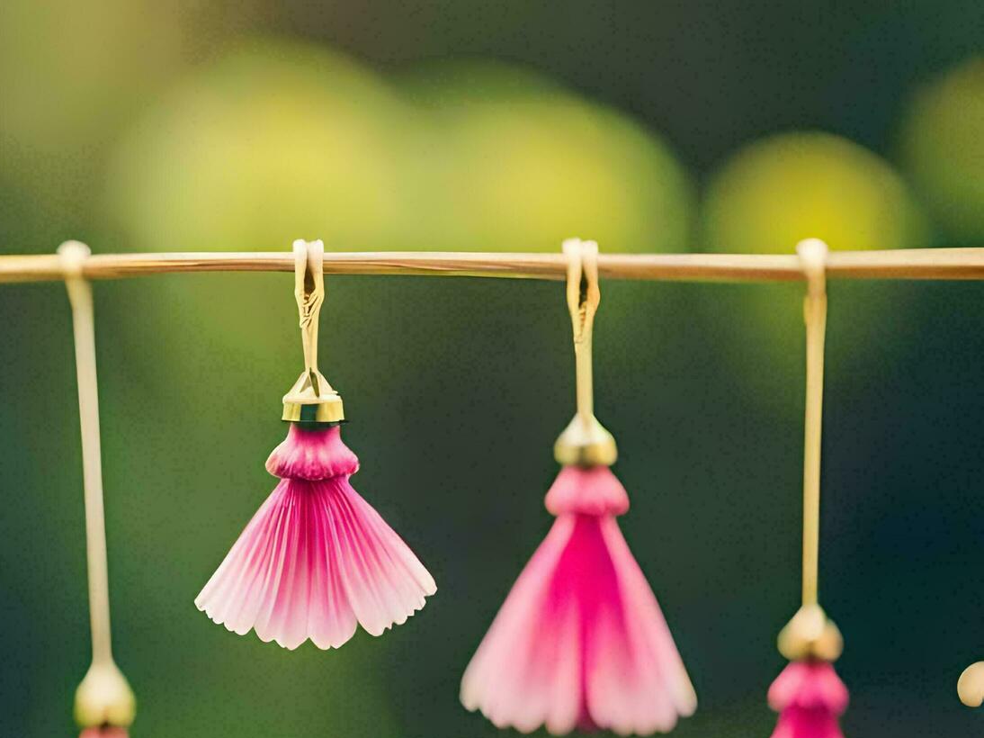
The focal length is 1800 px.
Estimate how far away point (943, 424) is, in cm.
32.4
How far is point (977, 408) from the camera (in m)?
0.323
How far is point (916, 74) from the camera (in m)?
0.318
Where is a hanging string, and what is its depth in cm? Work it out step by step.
Location: (89, 448)
Edge pixels: (77, 242), (105, 662)
Span in pixels = √((105 - 77)² + (662 - 242)²) = 421 px
Actual span ≈ 6.5 cm
Depth = focal length × actual span / span in pixels = 1800 × 6.5 / 421 = 27.8 cm
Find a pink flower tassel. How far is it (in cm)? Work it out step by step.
Location: (579, 630)
Edge pixels: (575, 727), (587, 468)
Span in pixels = √((587 - 575)² + (727 - 468)²) = 259 px
Actual span ≈ 3.8 cm
Depth = focal length × actual span / span in pixels = 1800 × 3.8 / 259 = 26.4 cm
